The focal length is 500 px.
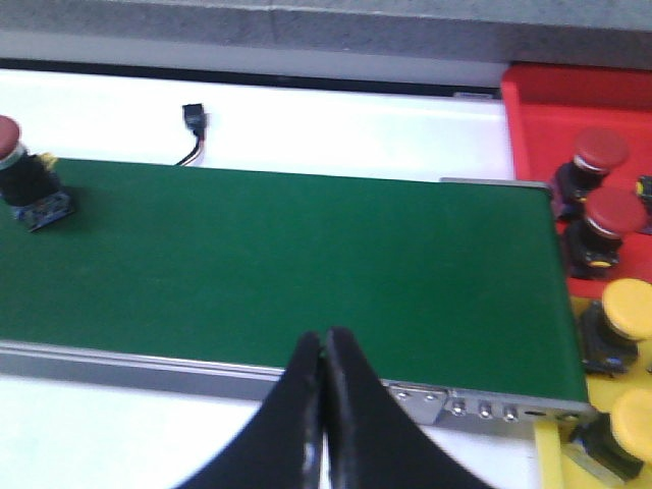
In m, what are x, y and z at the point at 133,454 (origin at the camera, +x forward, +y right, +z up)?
(0.330, -0.123, -0.145)

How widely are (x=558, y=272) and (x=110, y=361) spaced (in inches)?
11.10

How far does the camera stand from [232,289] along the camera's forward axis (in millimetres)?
318

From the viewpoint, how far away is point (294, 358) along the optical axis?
97 mm

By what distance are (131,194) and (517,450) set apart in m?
0.314

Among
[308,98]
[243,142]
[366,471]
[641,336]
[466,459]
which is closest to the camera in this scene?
[366,471]

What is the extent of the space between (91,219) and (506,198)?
290 mm

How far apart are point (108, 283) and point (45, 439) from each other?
117mm

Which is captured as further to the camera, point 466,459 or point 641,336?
point 466,459

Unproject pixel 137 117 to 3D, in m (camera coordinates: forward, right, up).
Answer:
(0.512, -0.189, 0.117)

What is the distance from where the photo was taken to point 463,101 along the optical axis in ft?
1.668

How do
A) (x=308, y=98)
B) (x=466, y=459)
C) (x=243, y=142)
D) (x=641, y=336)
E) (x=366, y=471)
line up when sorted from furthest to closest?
(x=308, y=98), (x=243, y=142), (x=466, y=459), (x=641, y=336), (x=366, y=471)

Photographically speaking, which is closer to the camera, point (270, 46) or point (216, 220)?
point (216, 220)

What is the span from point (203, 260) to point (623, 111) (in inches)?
16.67

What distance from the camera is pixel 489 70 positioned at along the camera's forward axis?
0.488m

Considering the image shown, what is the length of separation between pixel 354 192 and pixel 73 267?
0.194 m

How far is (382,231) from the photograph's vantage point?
340 mm

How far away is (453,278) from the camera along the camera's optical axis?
31.9 centimetres

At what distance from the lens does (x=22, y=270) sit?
1.079 feet

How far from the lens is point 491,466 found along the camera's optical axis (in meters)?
0.323

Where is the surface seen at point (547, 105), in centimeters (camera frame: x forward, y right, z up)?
(49.6, 22.0, 12.5)

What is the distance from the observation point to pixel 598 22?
0.421 m
